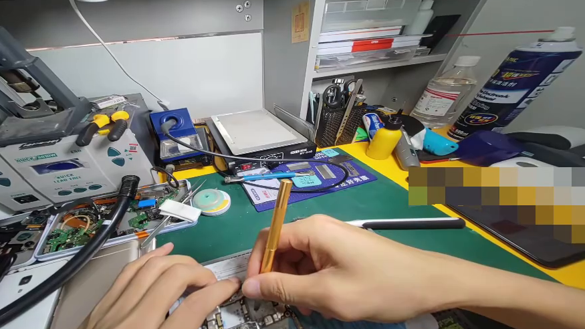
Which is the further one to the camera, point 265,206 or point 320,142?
point 320,142

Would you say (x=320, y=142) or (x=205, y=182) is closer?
(x=205, y=182)

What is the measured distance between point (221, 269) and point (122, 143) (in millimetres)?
219

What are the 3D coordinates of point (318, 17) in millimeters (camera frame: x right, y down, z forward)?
(36, -275, 297)

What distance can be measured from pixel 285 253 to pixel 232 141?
0.776 feet

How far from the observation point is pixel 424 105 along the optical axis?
50.9 centimetres

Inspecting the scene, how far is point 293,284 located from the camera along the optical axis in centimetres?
15.0

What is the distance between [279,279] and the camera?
15.4 cm

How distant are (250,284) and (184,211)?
0.15 metres

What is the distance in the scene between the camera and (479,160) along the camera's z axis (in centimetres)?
42.2

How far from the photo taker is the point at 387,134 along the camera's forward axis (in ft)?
1.27

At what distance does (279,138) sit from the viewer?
0.36 metres

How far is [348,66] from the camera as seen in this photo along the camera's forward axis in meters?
0.39

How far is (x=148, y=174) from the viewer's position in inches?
10.89

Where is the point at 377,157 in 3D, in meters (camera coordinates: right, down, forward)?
(0.141, -0.019, 0.420)

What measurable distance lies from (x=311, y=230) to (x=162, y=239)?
0.20m

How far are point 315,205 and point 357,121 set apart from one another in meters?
0.22

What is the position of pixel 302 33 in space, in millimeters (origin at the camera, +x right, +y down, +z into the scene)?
(15, -268, 323)

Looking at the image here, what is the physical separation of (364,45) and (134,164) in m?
0.43

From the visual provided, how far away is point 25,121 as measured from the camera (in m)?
0.19
